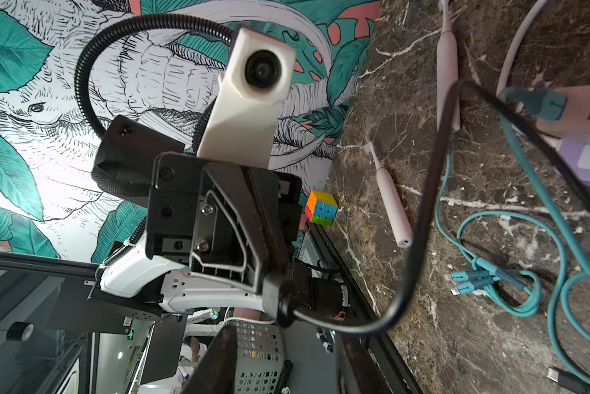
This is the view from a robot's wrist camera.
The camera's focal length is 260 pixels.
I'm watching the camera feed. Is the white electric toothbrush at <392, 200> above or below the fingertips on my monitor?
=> above
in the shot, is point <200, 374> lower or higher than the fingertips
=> lower
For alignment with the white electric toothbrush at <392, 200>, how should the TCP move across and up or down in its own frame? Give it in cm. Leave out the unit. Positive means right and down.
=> +16, +11
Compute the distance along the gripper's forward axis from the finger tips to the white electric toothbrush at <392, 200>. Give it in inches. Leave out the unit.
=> 11
